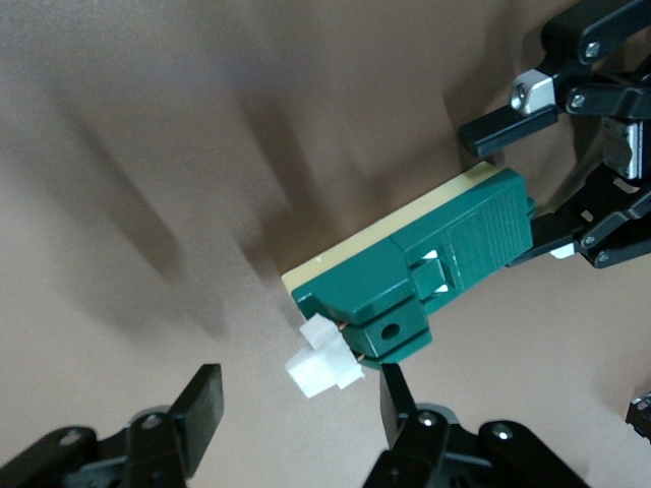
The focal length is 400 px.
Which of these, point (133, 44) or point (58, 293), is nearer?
point (133, 44)

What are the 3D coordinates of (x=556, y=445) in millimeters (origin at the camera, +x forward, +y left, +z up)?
(368, -216, -189)

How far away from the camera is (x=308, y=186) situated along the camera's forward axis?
0.568ft

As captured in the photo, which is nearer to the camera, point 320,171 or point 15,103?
point 15,103

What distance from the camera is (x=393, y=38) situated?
158 mm

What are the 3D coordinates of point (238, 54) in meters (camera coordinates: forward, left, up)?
(0.142, 0.033, 0.070)

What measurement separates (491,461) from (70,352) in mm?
170

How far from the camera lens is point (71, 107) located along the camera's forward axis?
0.436 feet

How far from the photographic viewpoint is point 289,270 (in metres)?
0.188

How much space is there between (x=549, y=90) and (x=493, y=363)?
0.192 meters

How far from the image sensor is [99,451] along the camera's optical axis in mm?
107

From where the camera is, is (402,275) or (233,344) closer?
(402,275)

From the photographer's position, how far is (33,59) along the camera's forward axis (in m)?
0.124

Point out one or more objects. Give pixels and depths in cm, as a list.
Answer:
- lever (323, 363): 16.0 cm

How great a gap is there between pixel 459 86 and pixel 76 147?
157 millimetres

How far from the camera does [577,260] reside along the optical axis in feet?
0.844

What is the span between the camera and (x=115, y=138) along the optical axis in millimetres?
141

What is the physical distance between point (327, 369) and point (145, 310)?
8.4cm
